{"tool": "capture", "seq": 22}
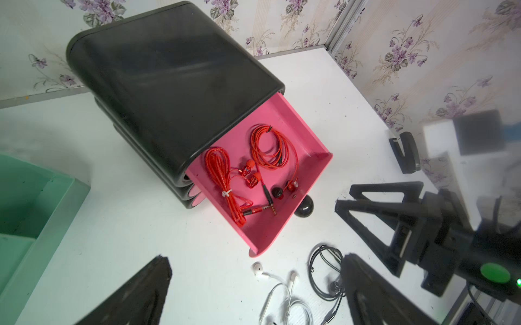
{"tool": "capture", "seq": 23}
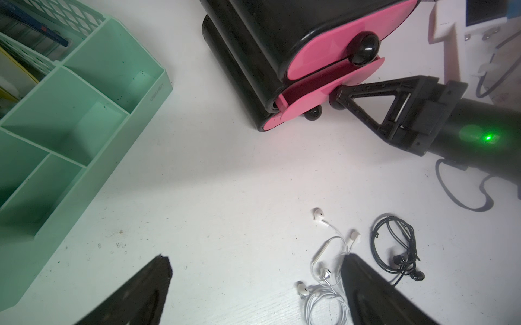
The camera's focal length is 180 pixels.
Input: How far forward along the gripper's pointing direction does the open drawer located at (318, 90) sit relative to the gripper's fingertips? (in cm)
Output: 17.4 cm
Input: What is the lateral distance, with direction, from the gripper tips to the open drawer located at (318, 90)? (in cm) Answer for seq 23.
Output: 7.5 cm to the right
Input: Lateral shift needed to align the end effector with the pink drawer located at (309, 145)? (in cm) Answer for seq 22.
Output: 8.1 cm to the right
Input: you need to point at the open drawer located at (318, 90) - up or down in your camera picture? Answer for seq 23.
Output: up
